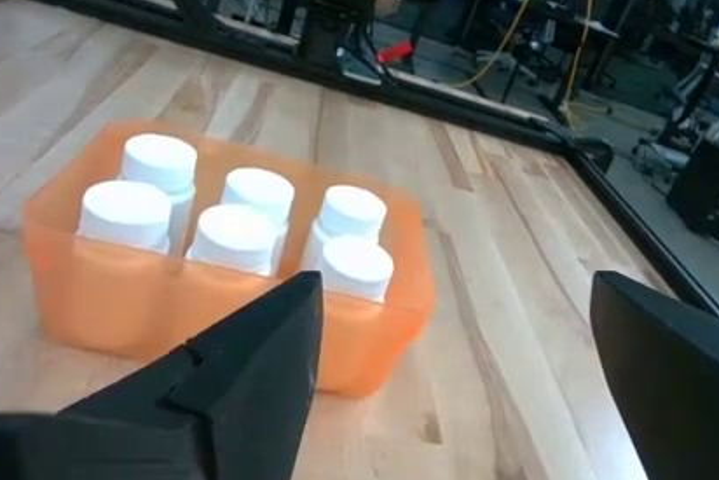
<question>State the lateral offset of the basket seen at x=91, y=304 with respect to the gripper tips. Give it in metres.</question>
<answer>left: 0.150 metres</answer>
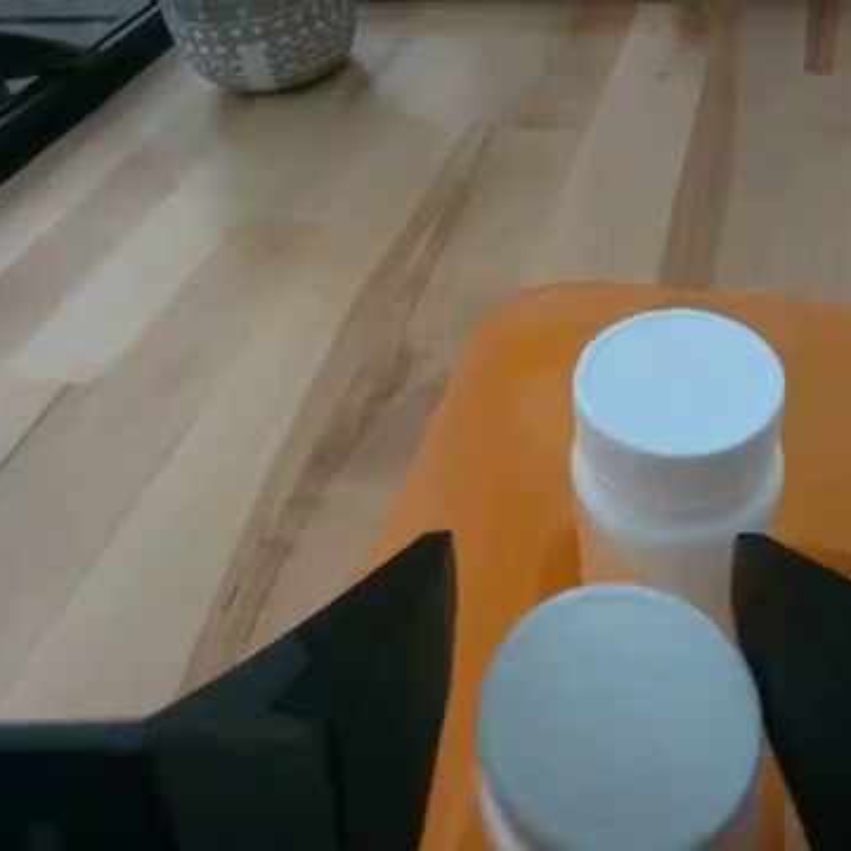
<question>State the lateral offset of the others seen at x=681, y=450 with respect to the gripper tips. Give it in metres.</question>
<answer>right: 0.016 metres</answer>
